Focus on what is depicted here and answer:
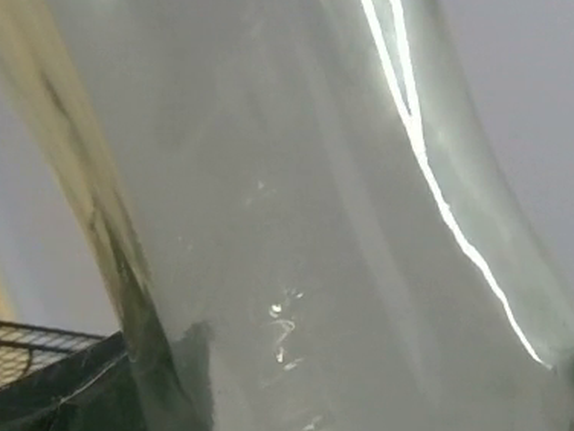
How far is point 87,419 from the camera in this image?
0.287 ft

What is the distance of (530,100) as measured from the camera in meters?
0.529

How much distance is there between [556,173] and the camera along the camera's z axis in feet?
1.720

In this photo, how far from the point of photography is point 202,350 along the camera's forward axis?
0.126m

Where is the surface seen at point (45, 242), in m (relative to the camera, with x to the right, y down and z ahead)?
(-0.228, 0.026, 0.693)

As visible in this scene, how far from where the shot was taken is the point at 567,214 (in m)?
0.522

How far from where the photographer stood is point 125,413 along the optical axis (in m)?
0.089

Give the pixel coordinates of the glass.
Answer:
(332,228)

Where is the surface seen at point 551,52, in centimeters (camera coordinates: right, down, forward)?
(21.9, -13.6, 52.3)

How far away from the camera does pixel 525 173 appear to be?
20.96 inches

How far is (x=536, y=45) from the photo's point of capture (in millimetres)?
527
